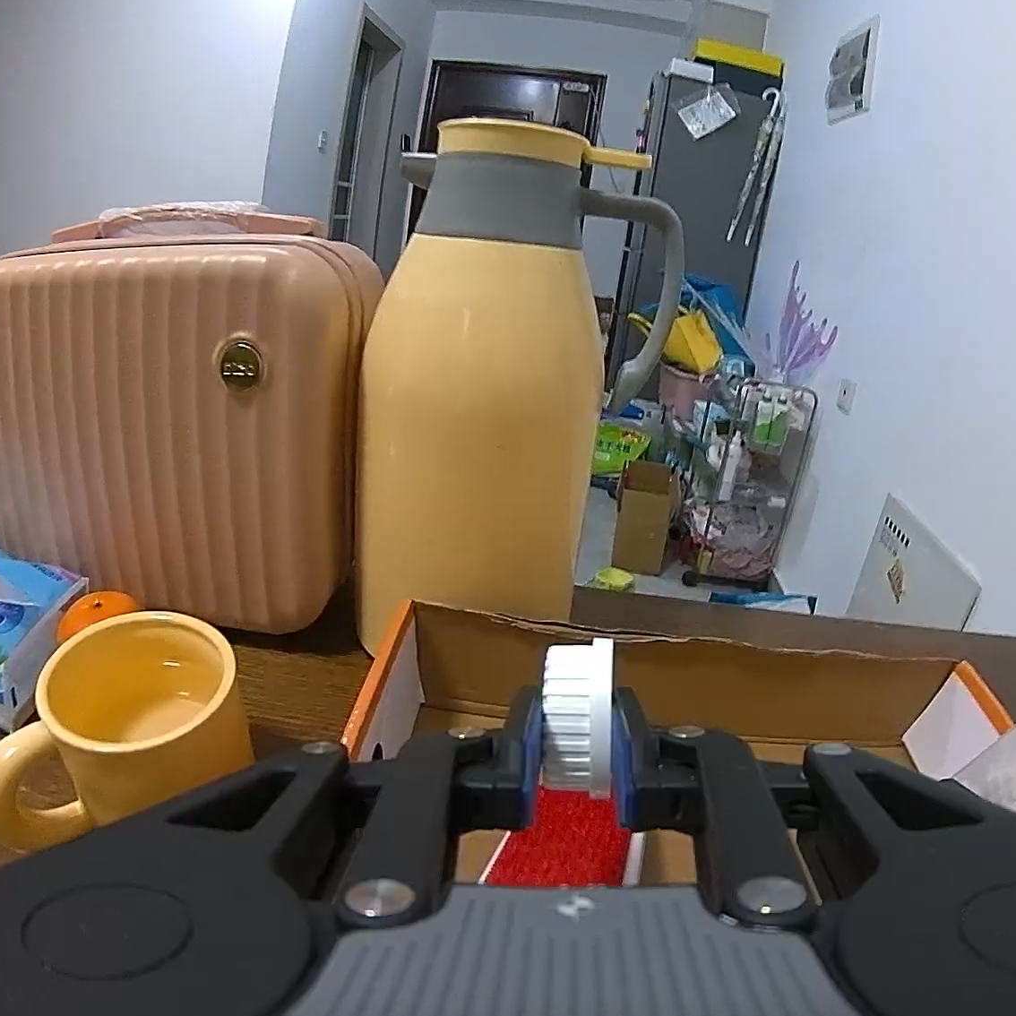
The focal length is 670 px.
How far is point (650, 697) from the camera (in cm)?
36.4
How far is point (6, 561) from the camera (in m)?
0.289
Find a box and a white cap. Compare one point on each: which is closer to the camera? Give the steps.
Box: at (648, 484), depth ≈ 215.7 cm
White cap: at (578, 674), depth ≈ 13.8 cm
Depths: 13.8 < 215.7
Closer: white cap
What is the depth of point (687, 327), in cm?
247.2
